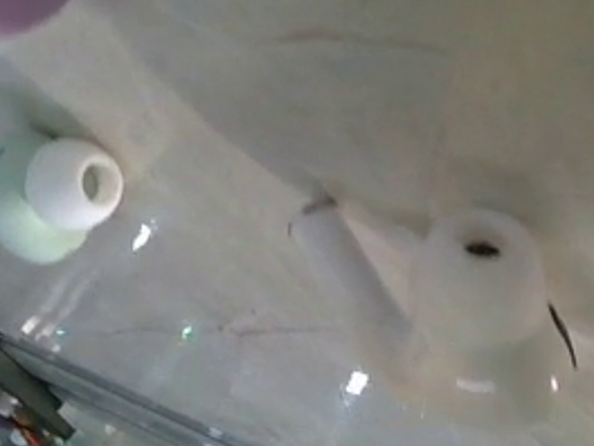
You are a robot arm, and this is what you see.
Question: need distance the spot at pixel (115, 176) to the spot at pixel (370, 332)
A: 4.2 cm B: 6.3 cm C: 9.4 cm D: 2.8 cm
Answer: A: 4.2 cm

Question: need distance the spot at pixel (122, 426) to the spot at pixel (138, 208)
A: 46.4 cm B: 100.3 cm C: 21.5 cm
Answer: C: 21.5 cm

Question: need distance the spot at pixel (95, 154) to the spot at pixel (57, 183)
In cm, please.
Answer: 0.6 cm.

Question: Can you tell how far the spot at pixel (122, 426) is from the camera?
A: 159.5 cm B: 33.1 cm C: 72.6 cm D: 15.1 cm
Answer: B: 33.1 cm

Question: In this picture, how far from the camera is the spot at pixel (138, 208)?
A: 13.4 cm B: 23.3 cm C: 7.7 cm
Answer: A: 13.4 cm

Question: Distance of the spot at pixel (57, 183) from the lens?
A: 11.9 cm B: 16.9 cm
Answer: A: 11.9 cm

